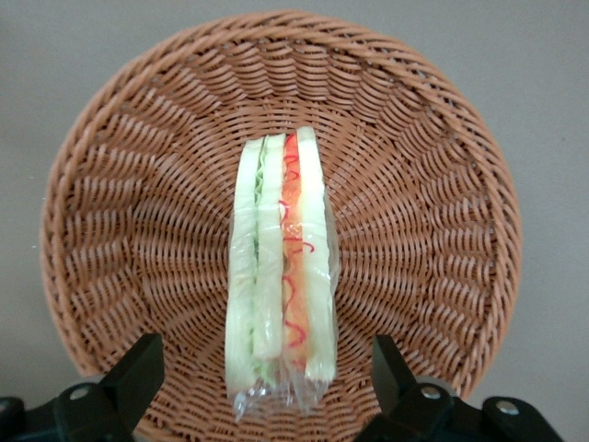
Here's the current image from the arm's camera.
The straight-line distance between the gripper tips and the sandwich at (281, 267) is 3cm.
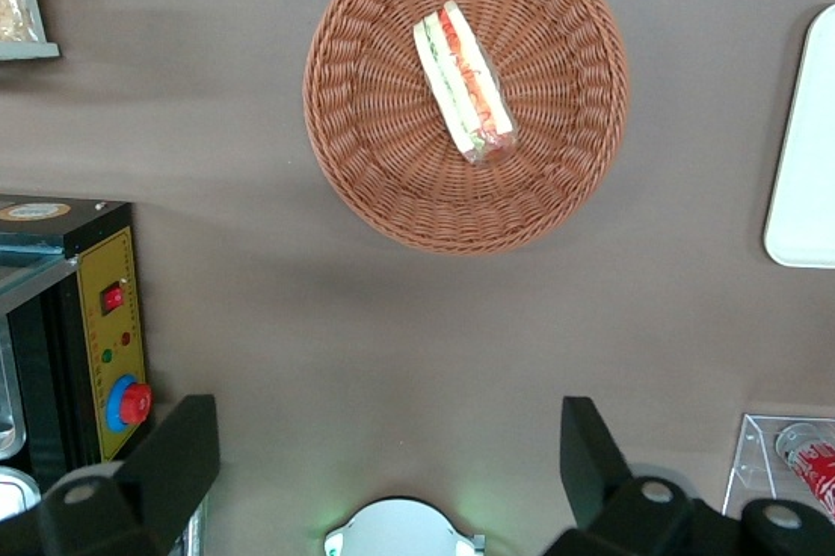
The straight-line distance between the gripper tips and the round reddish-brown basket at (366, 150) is 44cm.
